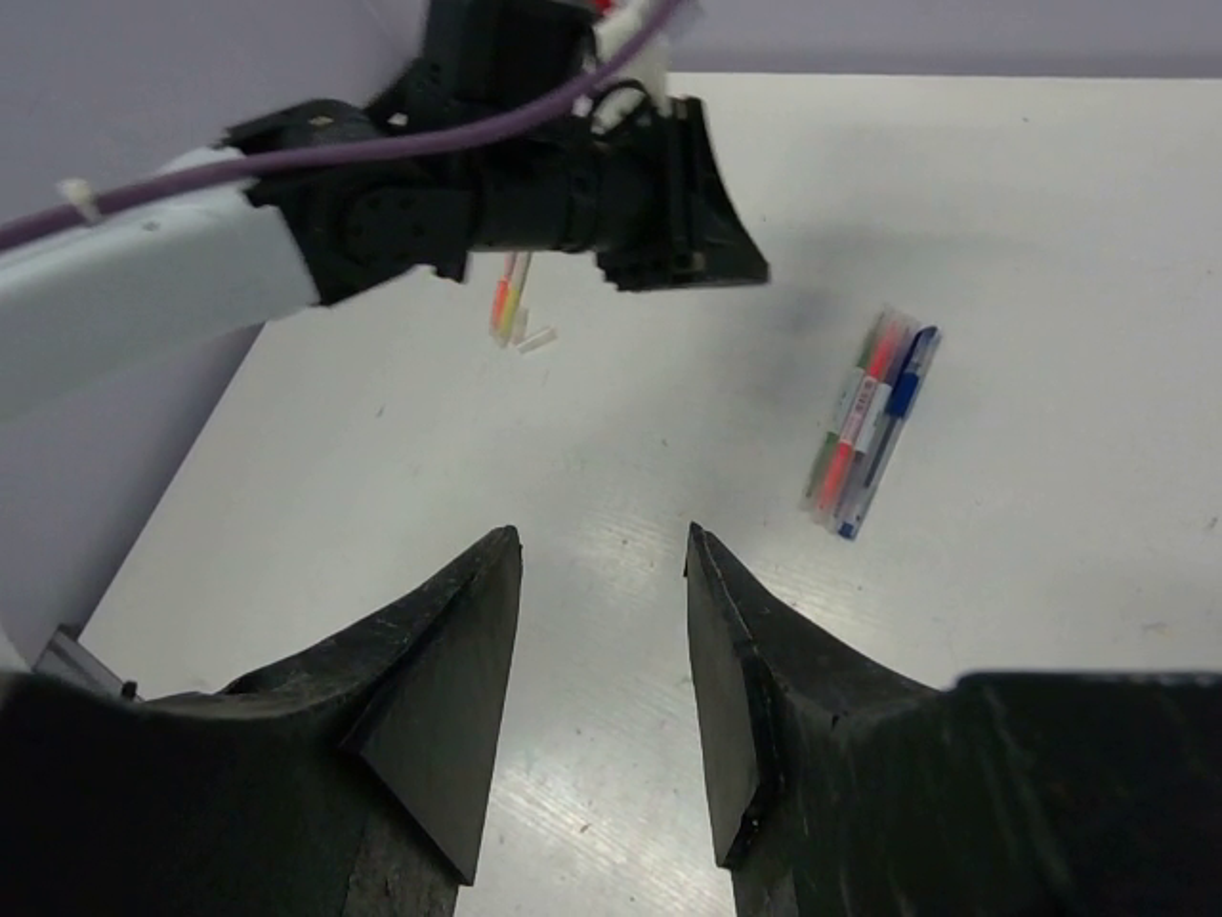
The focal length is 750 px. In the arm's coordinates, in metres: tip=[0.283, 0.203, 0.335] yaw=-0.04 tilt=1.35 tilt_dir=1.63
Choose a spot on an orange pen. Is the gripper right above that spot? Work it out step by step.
Orange pen: at (888, 342)
Where the gripper would land: (859, 724)
Gap right in the image ≈ 0.050 m
Gap up in the image ≈ 0.237 m
Image right, in the arm's axes = (cos(yaw), sin(yaw)) = (cos(-0.04), sin(-0.04)) = (0.999, -0.040)
Image up, in the arm's axes = (-sin(yaw), cos(yaw)) = (0.040, 0.999)
Move = gap right × image right + gap up × image up = 0.050 × (0.999, -0.040) + 0.237 × (0.040, 0.999) = (0.059, 0.235) m
New position = tip + move = (0.283, 0.203) + (0.059, 0.235) = (0.342, 0.438) m
Length of the move = √(0.059² + 0.235²) = 0.242 m
Lined up (within 0.02 m)? 0.242 ≥ 0.02, so no
